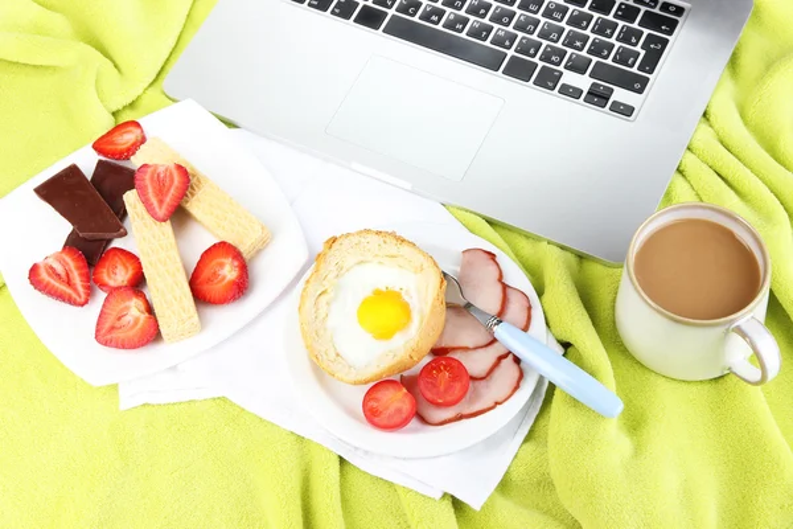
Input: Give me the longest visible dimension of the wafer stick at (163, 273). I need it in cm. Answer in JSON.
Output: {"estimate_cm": 10.8}
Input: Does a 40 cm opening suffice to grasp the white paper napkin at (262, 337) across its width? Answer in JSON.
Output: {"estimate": true}
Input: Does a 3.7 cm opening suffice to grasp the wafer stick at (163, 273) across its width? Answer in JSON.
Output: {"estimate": true}
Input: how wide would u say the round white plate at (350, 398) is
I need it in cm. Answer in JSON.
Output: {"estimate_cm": 16.3}
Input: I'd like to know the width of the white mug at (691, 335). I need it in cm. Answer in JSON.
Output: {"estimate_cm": 10.1}
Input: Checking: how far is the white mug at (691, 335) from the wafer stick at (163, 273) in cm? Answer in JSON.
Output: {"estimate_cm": 36.0}
